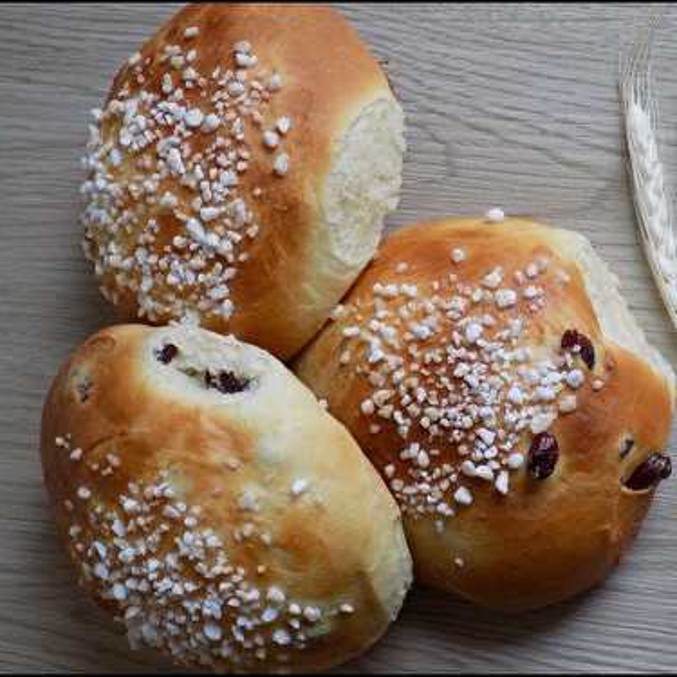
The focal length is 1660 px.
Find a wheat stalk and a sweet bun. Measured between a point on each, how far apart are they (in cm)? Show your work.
Wheat stalk: pixel (661, 222), depth ≈ 42.8 cm
Sweet bun: pixel (499, 407), depth ≈ 39.7 cm
Gap across the image ≈ 6.4 cm
Depth gap = 42.8 − 39.7 = 3.1 cm
Straight-line distance = √(gap across the image² + depth gap²) = √(6.4² + 3.1²) = 7.1 cm
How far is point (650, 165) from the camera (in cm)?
42.9
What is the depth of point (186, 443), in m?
0.392
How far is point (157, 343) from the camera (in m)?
0.404
